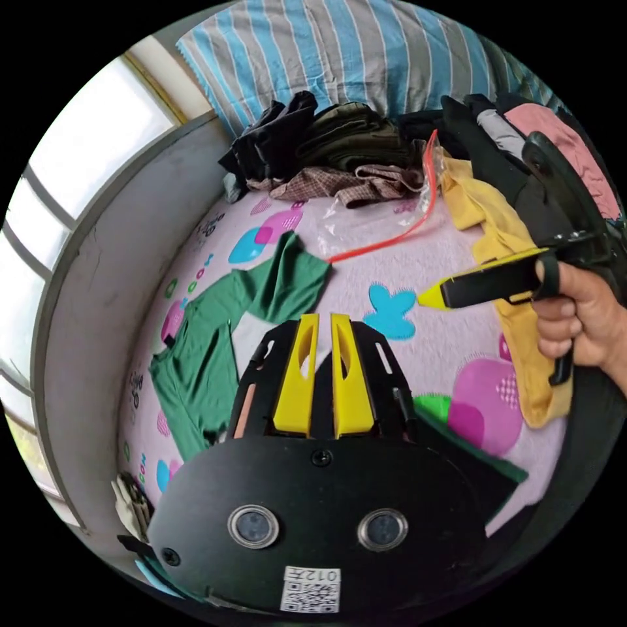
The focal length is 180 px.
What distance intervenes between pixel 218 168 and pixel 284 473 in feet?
3.427

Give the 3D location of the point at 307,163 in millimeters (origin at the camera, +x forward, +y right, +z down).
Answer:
(325, -18, -345)

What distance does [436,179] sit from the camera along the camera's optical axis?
0.257 meters

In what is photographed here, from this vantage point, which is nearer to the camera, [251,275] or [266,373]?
[266,373]

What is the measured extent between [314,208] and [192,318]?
37.8cm

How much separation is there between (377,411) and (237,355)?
0.268m

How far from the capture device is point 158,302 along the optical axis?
0.517 metres

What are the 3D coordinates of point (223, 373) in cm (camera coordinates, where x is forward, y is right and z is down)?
(28.0, -15.6, 9.4)

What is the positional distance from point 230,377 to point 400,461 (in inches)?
11.28

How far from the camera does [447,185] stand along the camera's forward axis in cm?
25.0

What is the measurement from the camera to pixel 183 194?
53.5 centimetres

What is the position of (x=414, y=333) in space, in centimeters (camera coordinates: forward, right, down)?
(20.7, 12.2, 1.9)

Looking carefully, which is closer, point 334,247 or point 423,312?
point 423,312

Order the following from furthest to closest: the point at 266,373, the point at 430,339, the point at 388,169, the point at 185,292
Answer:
the point at 185,292, the point at 388,169, the point at 430,339, the point at 266,373

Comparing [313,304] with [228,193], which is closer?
[313,304]

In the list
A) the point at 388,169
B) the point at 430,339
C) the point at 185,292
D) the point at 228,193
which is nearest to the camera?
the point at 430,339

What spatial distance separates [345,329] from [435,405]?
16.0cm

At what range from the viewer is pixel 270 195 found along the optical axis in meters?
0.426

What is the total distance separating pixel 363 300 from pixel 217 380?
27.0 centimetres

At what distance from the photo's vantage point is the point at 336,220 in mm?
331

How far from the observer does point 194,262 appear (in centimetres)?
50.5

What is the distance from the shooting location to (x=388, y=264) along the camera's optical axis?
0.845ft

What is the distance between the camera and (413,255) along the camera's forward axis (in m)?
0.249
